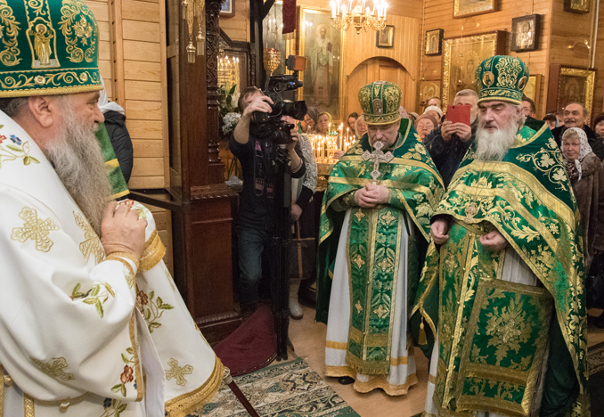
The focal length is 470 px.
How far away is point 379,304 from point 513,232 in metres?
1.08

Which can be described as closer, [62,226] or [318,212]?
[62,226]

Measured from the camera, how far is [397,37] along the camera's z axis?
1145 cm

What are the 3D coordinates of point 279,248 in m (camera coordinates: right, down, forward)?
(-0.16, 0.26, 3.22)

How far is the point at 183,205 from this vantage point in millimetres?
3416

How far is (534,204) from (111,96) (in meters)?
2.92

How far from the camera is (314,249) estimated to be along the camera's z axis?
4.31 metres

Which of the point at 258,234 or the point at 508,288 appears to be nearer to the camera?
the point at 508,288

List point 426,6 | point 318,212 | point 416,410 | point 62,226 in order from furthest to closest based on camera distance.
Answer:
point 426,6
point 318,212
point 416,410
point 62,226

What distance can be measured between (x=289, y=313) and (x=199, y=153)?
169 cm

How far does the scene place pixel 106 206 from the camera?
1276 mm

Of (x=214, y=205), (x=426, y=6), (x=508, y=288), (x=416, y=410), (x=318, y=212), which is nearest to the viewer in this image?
(x=508, y=288)

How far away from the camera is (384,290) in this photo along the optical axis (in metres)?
3.03

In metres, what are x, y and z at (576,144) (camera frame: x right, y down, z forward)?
(2.37, -0.56, 4.11)

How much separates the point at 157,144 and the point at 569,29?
9.52m

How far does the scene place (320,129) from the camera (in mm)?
7433

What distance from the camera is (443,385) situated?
8.05 feet

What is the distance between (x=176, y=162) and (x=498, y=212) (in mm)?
2394

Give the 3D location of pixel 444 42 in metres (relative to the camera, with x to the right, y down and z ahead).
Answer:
(3.44, -4.05, 11.27)

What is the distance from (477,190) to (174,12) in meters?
2.49

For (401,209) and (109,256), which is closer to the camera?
(109,256)

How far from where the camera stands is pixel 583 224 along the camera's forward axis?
4.06m

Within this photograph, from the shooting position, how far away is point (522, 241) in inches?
87.5
